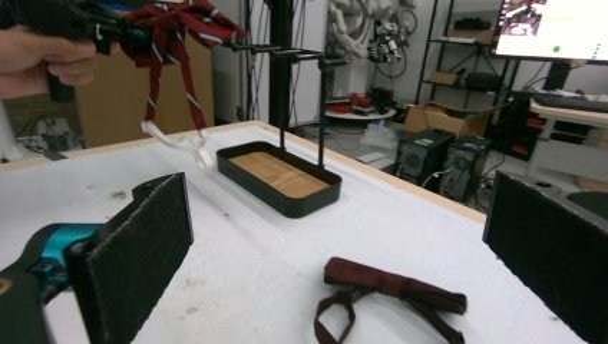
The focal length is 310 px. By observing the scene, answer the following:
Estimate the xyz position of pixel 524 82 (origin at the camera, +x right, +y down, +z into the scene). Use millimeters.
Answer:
(1819, -735, 2561)

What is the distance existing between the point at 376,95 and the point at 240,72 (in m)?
1.604

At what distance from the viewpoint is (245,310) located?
26.2 centimetres

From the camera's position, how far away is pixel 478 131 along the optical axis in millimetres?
2462

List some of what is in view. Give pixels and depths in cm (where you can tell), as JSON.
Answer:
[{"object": "tray", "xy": [280, 175], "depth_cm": 47.9}, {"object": "bow tie", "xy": [390, 291]}, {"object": "striped tie", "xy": [175, 27]}]

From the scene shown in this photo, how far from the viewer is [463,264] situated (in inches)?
12.97

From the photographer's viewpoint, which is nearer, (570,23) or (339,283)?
(339,283)

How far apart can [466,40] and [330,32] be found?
1.153 m

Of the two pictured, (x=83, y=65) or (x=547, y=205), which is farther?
(x=83, y=65)

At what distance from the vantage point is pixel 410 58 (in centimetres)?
318.3

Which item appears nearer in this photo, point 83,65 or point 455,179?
point 83,65

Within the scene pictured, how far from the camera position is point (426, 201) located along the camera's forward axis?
1.484 feet

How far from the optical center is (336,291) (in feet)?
0.942

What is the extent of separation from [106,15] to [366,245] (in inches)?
14.88

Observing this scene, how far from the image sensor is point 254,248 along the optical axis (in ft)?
1.099

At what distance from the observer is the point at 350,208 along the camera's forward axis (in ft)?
1.383

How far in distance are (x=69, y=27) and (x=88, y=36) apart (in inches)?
0.59

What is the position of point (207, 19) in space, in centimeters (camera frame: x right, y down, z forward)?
(-9.8, -15.3, 31.2)
